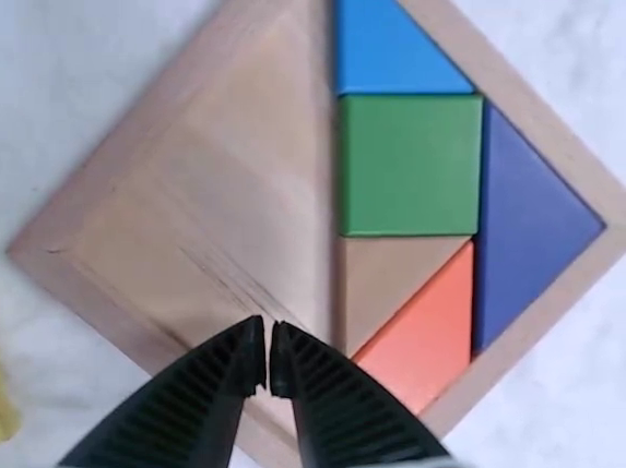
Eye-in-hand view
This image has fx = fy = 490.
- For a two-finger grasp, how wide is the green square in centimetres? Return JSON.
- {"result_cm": 4}
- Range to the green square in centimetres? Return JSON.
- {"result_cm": 12}
